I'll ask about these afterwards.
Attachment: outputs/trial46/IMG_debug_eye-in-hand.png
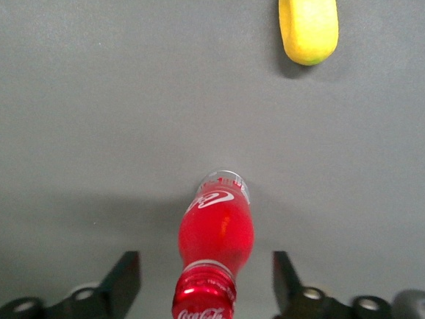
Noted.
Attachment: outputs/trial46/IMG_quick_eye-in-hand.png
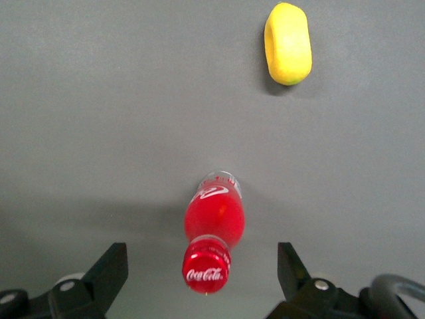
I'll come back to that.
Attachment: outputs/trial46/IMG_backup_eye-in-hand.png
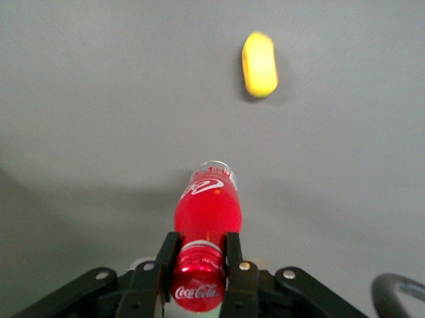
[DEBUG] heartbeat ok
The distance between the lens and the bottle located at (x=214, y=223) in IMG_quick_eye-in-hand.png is 7.1 inches.
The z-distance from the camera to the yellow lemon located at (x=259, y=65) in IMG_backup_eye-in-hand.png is 13.4 inches.
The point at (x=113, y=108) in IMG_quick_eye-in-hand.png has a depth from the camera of 12.5 inches.
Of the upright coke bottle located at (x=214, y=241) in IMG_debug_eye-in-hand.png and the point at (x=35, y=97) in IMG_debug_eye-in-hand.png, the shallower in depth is the upright coke bottle located at (x=214, y=241) in IMG_debug_eye-in-hand.png.
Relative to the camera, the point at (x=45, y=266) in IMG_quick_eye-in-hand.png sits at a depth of 13.7 inches.
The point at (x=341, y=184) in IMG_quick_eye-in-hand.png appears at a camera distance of 12.7 inches.
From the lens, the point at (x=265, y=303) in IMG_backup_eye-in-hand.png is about 3.8 inches away.
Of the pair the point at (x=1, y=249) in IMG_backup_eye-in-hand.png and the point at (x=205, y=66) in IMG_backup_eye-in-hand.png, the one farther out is the point at (x=1, y=249) in IMG_backup_eye-in-hand.png.
